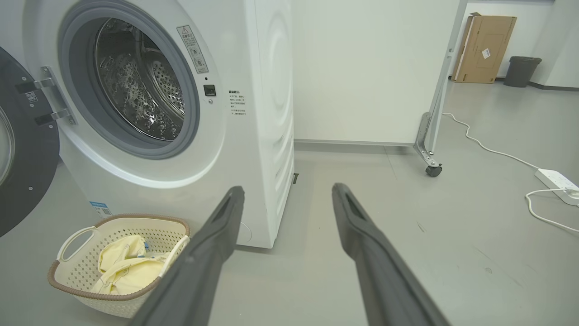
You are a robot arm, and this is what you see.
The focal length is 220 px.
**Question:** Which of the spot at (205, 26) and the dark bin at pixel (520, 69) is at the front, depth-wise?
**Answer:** the spot at (205, 26)

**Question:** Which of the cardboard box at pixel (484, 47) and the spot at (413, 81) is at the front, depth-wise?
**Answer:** the spot at (413, 81)

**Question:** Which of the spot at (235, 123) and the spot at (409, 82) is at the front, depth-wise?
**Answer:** the spot at (235, 123)

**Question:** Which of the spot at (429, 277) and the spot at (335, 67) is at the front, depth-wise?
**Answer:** the spot at (429, 277)

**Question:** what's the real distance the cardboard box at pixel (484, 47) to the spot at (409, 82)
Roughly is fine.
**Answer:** 231 centimeters

